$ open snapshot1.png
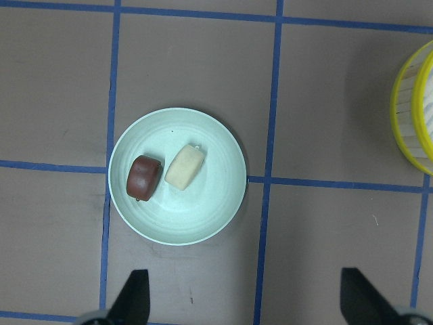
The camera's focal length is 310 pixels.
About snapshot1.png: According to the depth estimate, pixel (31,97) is 477 mm from the camera.
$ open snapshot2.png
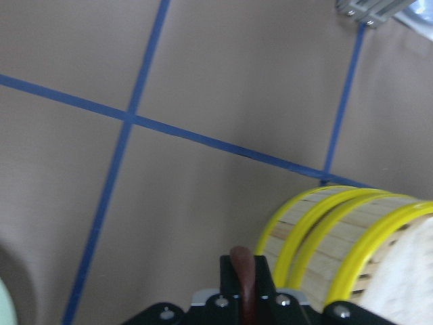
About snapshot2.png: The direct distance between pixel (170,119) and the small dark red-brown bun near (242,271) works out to 234 mm.
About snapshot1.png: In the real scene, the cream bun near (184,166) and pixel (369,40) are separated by 333 mm, point to point.
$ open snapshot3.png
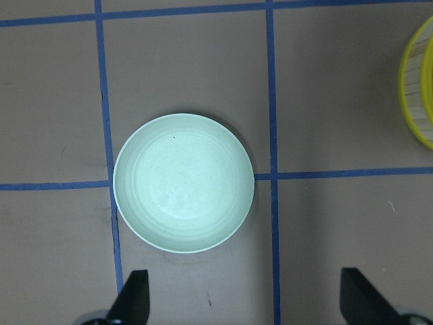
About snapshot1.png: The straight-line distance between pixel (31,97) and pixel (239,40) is 329 mm.
